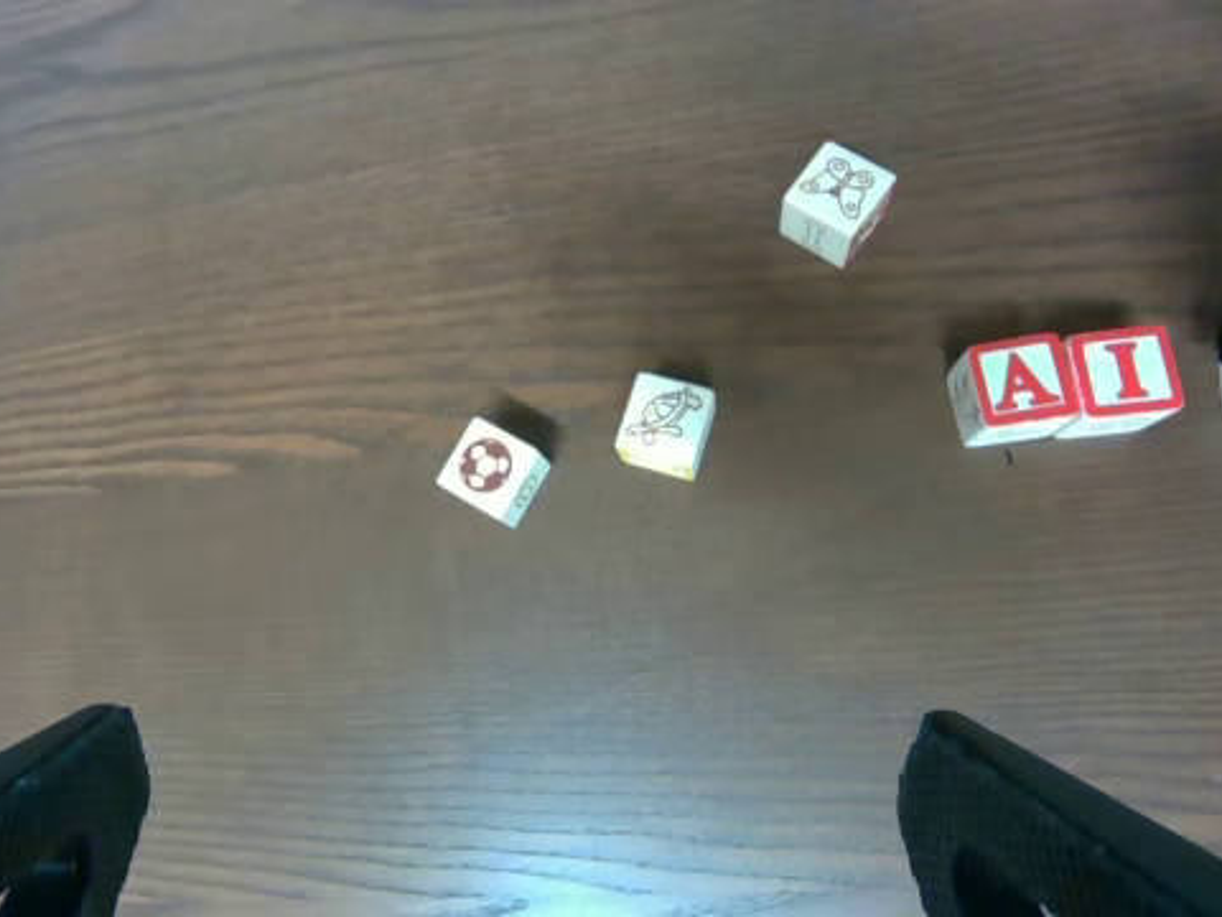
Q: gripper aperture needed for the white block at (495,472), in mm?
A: 36 mm.
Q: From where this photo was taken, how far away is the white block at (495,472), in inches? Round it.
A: 12 in.
